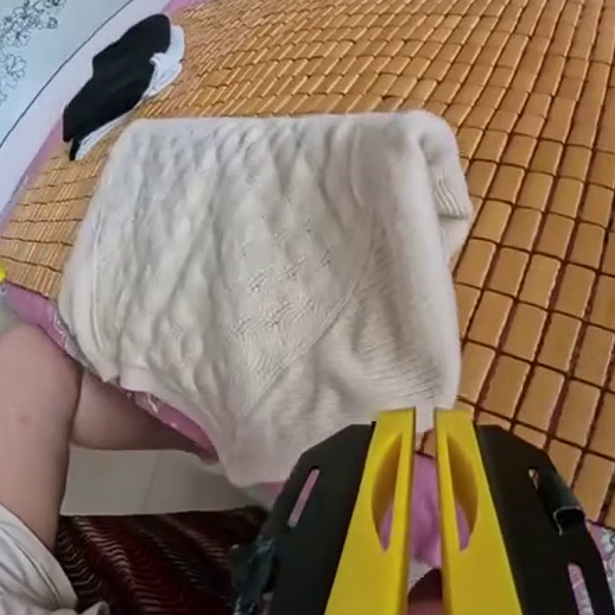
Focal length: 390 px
**Which has the larger distance to the camera, the spot at pixel <233, 393> or the spot at pixel <601, 511>?**
spot at pixel <233, 393>

**Let me know the depth of the spot at pixel <573, 215>. I need it in inches. Just the number.**
9.3

**how far away is the spot at pixel <472, 126> from the camera in this shot
I need it in inches. Just the number.**
12.4

**please estimate depth for the spot at pixel <589, 315>
I need it in inches. Just the number.**
8.0

**How far away from the viewer does the spot at pixel <504, 400> sit? I need it in inches. Just the number.**
8.1

**what depth is the spot at pixel <565, 211> at
I need it in inches. Just the number.**
9.4

**How far would I have to move to get from the spot at pixel <589, 315> to the spot at pixel <504, 400> in a straight line? I need it in inches. Just the number.**
3.2

**How far apart, point to point, are the spot at pixel <573, 215> and the spot at pixel <233, 393>? I need it in inches. Just the number.**
11.0

